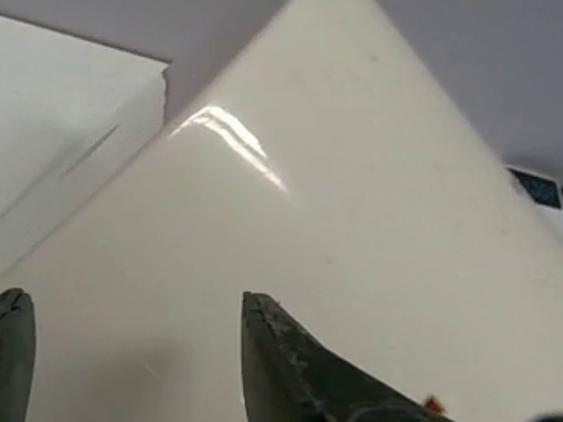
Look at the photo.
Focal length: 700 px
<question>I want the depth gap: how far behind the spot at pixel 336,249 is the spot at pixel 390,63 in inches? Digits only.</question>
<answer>1.5</answer>
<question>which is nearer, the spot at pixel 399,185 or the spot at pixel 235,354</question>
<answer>spot at pixel 235,354</answer>
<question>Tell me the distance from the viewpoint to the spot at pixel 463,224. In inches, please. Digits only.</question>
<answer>8.8</answer>
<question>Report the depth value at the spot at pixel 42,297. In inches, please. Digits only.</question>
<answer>6.6</answer>
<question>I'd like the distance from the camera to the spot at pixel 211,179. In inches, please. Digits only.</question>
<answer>6.9</answer>
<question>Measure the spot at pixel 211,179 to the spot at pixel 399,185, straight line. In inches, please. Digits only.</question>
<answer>2.4</answer>
